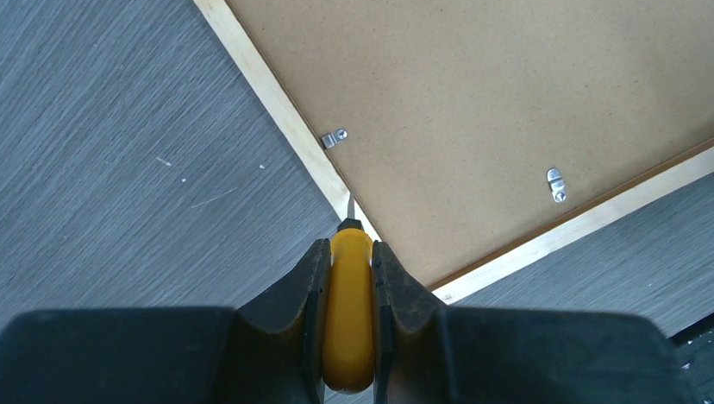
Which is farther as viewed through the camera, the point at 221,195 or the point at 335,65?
the point at 221,195

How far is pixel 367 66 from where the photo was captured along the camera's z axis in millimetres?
225

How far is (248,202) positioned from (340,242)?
134 millimetres

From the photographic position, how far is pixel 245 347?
4.0cm

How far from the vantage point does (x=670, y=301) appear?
263 millimetres

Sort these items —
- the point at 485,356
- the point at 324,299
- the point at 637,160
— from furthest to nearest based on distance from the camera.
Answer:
the point at 637,160 > the point at 324,299 > the point at 485,356

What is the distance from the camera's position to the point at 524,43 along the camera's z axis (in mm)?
218

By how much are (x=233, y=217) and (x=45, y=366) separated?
0.236 meters

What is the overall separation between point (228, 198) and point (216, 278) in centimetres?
6.3

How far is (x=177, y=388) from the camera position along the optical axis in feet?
0.097

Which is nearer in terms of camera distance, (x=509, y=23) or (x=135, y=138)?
(x=509, y=23)

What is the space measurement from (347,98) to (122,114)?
14.9cm

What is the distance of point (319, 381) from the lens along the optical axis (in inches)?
3.46

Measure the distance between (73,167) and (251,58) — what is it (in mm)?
153

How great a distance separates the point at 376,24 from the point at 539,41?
0.314ft

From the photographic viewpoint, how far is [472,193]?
0.805 ft

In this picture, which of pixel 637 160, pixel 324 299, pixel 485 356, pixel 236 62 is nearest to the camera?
pixel 485 356

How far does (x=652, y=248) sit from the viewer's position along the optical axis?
25.2 centimetres

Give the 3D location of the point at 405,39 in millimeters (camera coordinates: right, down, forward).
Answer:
(29, -96, 220)

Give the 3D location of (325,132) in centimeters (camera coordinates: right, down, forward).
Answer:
(-2.0, -4.4, 23.8)

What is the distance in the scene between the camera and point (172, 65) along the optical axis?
231 millimetres

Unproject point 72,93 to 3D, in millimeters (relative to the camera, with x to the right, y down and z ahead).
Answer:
(-185, -70, 238)

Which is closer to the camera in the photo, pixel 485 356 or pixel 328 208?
pixel 485 356
